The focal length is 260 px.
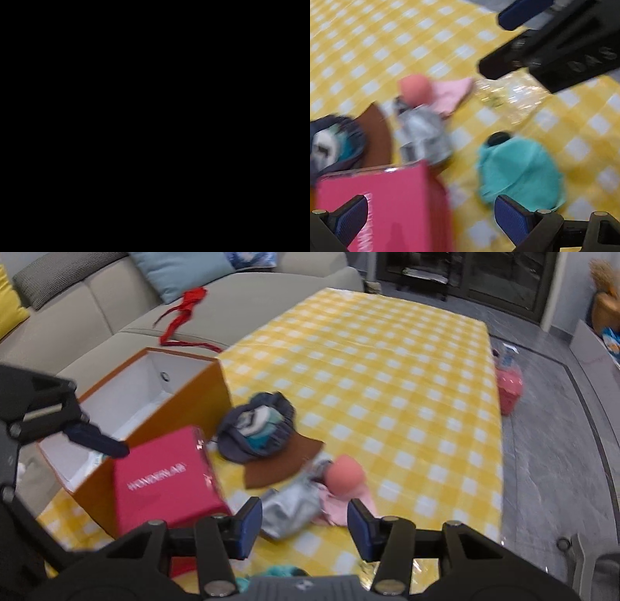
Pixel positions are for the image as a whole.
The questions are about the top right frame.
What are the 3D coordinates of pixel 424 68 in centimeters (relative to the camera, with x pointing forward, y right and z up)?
(44.5, -6.9, 10.1)

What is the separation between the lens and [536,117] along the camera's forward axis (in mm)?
367

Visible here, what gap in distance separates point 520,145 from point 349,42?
1.472 ft

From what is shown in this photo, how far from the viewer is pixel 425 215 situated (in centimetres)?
21.2

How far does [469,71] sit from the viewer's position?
1.398 ft

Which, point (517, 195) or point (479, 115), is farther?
point (479, 115)

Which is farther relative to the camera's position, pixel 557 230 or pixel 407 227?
pixel 407 227

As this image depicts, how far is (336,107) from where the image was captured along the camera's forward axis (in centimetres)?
43.9

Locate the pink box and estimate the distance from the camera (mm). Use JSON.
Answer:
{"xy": [391, 215], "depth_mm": 215}

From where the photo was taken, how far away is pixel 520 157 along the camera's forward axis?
0.30m

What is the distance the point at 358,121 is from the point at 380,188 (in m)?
0.22

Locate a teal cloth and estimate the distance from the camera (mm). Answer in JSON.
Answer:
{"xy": [519, 176], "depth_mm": 285}

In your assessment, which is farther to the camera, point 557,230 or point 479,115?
point 479,115

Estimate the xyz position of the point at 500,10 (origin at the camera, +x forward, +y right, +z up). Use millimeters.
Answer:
(1094, 172, 524)

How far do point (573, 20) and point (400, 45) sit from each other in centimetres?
43.3

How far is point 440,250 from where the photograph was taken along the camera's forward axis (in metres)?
0.23

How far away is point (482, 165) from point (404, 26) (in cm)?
36.1

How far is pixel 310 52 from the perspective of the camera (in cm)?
54.7

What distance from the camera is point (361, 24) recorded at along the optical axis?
55.2 cm
